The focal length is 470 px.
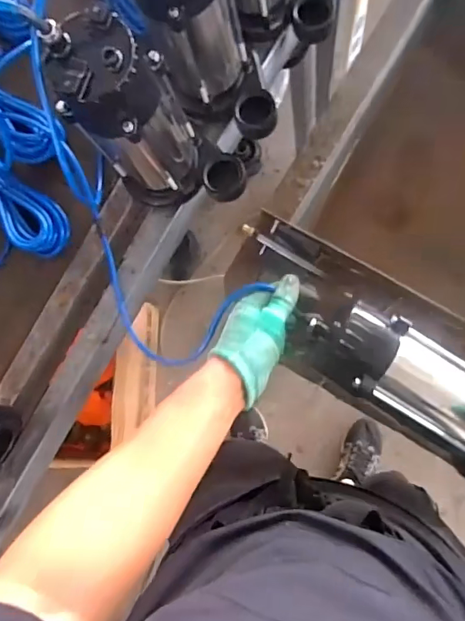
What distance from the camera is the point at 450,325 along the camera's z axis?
570 millimetres

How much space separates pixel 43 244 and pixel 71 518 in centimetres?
40.2

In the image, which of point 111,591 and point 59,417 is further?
point 59,417

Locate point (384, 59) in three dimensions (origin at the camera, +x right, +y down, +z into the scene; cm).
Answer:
(20.2, -32.9, 63.7)

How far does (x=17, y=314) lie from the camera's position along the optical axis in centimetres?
85.4

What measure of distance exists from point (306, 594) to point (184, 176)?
502 mm

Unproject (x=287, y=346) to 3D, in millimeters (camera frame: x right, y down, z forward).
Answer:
(66, 43, 547)

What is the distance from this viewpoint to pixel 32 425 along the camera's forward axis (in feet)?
2.153

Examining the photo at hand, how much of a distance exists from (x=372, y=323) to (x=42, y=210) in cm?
46.0

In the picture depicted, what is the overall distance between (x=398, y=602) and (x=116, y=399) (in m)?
0.980

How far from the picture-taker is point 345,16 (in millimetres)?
794

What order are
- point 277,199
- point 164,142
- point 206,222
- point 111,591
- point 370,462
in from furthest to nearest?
point 206,222
point 370,462
point 277,199
point 164,142
point 111,591

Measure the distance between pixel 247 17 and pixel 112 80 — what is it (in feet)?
0.916

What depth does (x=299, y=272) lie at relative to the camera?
2.009 ft

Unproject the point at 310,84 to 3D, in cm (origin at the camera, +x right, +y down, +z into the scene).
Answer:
(16.3, -45.9, 99.4)

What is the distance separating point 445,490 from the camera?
121.2 cm

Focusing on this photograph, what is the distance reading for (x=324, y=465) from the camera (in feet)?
4.159

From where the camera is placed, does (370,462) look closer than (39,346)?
No

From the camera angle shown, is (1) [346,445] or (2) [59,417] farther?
(1) [346,445]

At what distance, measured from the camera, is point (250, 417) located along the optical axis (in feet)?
4.439

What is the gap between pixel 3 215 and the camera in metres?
0.656

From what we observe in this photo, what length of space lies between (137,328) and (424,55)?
3.058 ft

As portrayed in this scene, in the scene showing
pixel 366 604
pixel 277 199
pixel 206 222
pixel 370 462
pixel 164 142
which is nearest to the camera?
pixel 366 604
